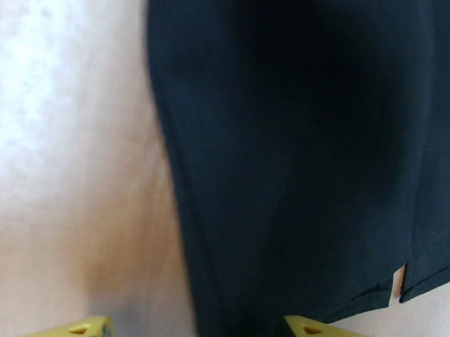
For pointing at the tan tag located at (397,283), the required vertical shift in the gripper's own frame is down.
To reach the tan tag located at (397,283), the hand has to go right.
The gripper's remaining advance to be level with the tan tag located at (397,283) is 3.2 centimetres.
